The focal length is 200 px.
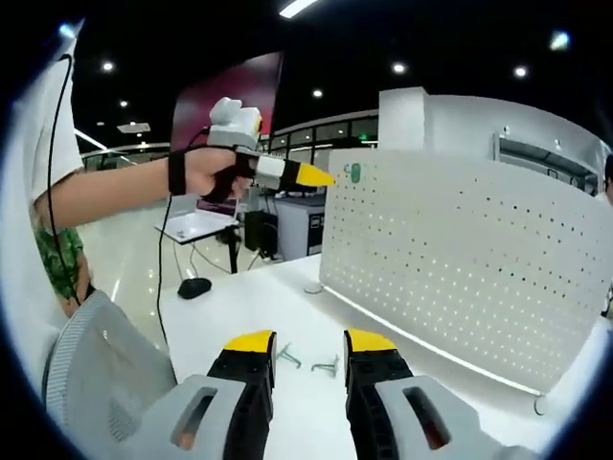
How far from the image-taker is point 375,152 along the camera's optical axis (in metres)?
0.377

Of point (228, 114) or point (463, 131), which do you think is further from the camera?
point (463, 131)

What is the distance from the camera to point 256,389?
0.056 meters

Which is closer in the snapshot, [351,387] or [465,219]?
[351,387]

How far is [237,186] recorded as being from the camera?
0.274 m

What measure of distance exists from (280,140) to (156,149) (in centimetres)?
392.1

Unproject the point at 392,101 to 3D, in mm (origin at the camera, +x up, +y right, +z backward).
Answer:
(1941, 1179, -2231)

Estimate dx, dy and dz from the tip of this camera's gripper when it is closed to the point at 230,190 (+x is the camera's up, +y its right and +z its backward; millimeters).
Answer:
(124, -128, -149)

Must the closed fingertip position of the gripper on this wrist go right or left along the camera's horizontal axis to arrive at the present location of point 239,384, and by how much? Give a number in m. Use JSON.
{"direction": "left", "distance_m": 0.036}

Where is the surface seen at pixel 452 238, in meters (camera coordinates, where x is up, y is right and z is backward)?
(-0.002, 0.243, -0.282)

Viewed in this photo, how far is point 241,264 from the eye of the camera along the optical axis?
2.414 m

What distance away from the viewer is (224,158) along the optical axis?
0.234 m

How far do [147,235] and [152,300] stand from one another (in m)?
2.428

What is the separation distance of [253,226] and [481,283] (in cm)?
271.2

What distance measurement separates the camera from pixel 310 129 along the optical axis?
4.554 m

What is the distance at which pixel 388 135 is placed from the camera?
2.418 meters

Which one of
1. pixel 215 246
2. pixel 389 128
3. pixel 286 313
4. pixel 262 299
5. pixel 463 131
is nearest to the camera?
pixel 286 313

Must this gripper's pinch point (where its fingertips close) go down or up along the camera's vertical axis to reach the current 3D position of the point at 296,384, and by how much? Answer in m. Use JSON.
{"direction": "down", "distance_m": 0.176}

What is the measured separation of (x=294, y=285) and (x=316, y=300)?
3.72 inches

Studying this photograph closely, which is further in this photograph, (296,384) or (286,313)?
(286,313)

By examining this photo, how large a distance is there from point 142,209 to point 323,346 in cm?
653.6

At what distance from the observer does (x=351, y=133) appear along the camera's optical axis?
379.9 cm

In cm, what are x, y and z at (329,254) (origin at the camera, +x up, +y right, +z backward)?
(-4.6, 5.1, -53.1)

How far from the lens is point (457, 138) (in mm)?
1880

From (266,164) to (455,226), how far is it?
0.311 meters

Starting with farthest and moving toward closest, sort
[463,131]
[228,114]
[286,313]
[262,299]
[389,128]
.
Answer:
[389,128]
[463,131]
[262,299]
[286,313]
[228,114]

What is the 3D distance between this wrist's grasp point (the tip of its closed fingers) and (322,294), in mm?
415
